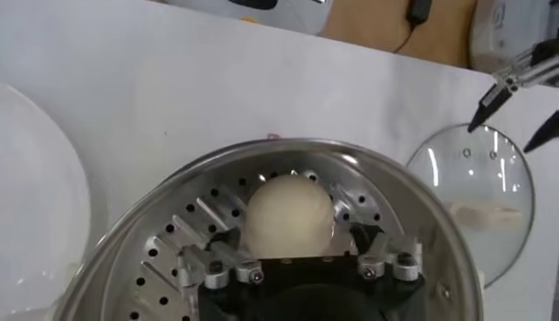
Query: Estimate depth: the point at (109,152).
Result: approximately 348 mm
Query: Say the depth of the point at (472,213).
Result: approximately 436 mm
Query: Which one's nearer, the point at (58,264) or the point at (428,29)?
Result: the point at (58,264)
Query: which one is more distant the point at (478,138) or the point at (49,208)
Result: the point at (478,138)
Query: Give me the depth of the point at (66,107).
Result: approximately 332 mm
